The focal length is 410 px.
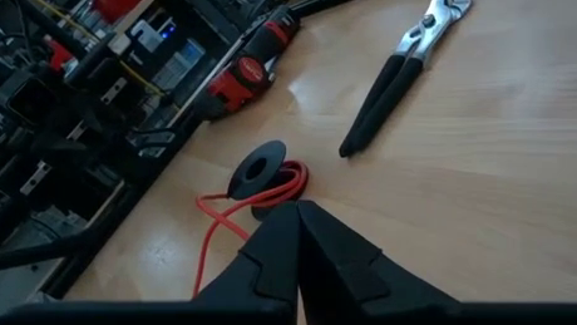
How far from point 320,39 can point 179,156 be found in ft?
0.945

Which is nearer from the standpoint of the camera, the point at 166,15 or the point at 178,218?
the point at 178,218

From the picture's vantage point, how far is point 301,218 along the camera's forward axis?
0.091 metres

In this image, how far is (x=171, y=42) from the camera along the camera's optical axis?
2848 mm

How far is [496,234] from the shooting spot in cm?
22.1

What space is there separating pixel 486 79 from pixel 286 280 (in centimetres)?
28.5

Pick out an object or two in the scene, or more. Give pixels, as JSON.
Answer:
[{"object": "cord", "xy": [246, 205]}]

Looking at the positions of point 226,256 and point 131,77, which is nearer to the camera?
point 226,256

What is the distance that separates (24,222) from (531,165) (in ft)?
3.482

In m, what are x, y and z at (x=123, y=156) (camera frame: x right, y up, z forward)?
(-0.264, 0.010, 0.634)

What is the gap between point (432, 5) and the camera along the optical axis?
0.383 m

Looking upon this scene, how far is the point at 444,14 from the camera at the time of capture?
14.43 inches

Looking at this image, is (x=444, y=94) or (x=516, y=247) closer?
(x=516, y=247)

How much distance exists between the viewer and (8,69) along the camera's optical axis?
17.90 inches

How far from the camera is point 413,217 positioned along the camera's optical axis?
26.3 cm

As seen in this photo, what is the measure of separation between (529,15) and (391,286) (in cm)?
32.2

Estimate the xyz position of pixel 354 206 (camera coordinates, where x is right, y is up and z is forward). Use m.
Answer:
(0.047, -0.032, 0.306)

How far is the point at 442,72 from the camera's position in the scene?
13.27 inches
